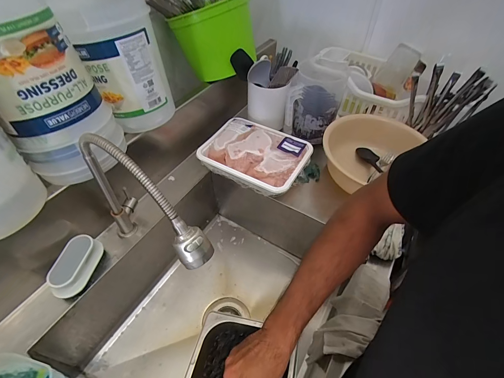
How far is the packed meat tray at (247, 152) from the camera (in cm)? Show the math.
Edge pixels: (209, 138), (299, 174)
Real size parallel to the image plane: about 25.6 cm
Size in pixels = sqrt((299 - 209)^2 + (174 - 138)^2) = 97 px
Focal length: about 280 px
Distance from the camera = focal length * real size / size in pixels = 280 * 25.6 / 97 = 73.9 cm
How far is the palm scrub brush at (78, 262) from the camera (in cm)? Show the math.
Edge pixels: (92, 238), (55, 297)
Real size parallel to the image plane: about 13.3 cm
Size in pixels = sqrt((92 - 55)^2 + (297 - 238)^2) = 70 px
Distance from the camera = focal length * real size / size in pixels = 280 * 13.3 / 70 = 53.2 cm
